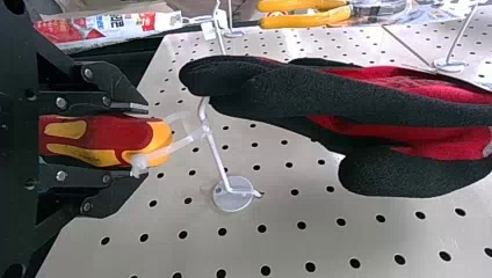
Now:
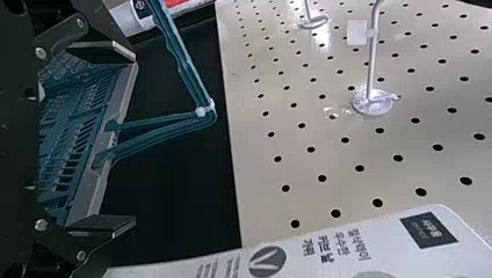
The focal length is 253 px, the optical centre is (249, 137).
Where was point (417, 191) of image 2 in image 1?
out of view
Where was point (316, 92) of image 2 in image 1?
[190, 165]
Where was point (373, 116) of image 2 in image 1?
[224, 211]
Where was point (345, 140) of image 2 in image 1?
[182, 235]
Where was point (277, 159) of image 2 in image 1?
[107, 240]
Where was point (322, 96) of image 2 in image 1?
[192, 172]
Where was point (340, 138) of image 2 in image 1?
[180, 231]
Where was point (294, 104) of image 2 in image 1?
[161, 175]
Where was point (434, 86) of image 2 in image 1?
[299, 190]
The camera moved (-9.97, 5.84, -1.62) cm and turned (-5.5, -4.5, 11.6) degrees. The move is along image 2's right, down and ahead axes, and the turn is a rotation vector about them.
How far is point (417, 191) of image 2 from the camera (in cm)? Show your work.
In image 1: out of view, so can't triangulate
Estimated depth ~ 17.3 cm
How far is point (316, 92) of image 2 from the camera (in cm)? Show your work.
In image 1: (190, 165)
Lens distortion: small
With the camera's turn undone = (190, 165) rotated by (5.5, 4.5, -11.6) degrees = (215, 150)
Parallax in x = 215 - 316 = -101 px
Pixels from centre = 215 - 249 = -34 px
Depth = (focal length * move right - pixels from centre * move ahead) / parallax = (253 * (-9.97) - (-34) * (-1.62)) / (-101) = (-2522.41 - 55.08) / (-101) = -2577.49 / (-101) = 25.5 cm
